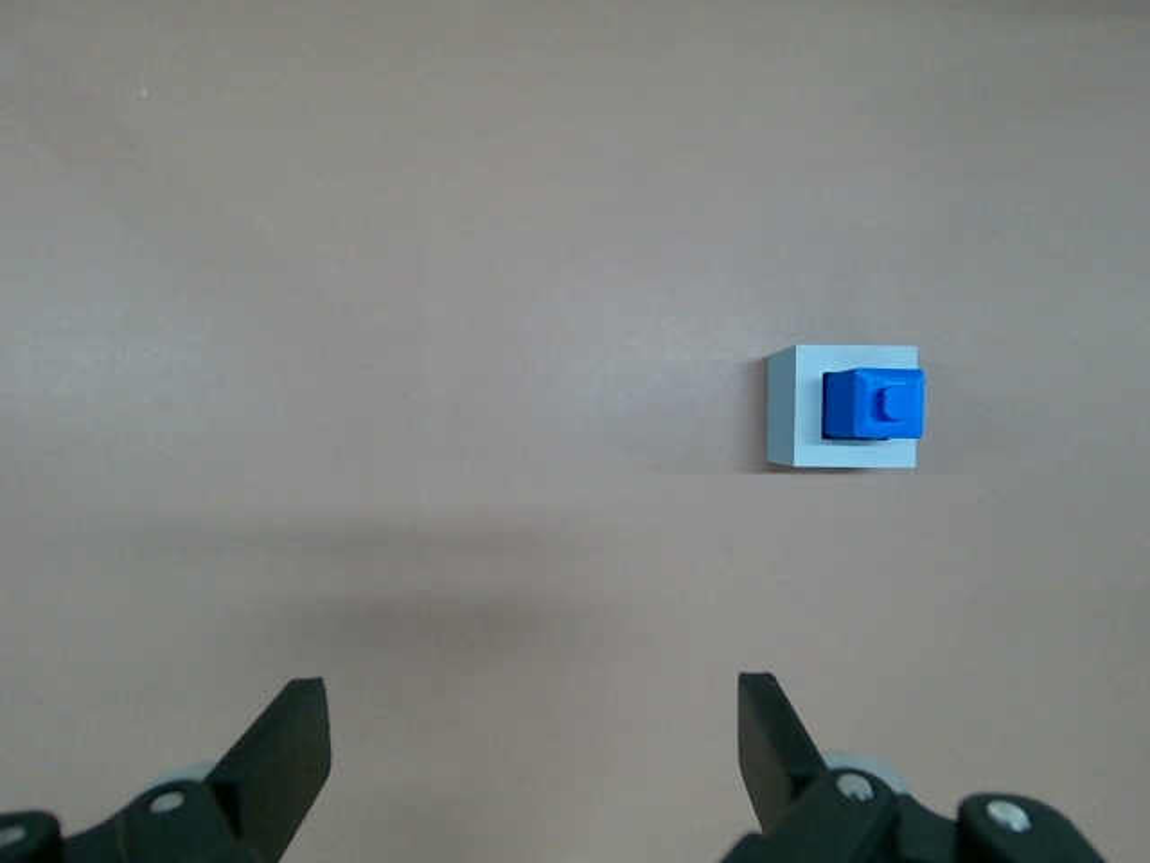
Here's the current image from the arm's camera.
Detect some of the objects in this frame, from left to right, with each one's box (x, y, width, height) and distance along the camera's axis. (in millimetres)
light blue block: [767, 345, 151, 122]; 512 mm
blue block: [823, 369, 102, 71]; 458 mm

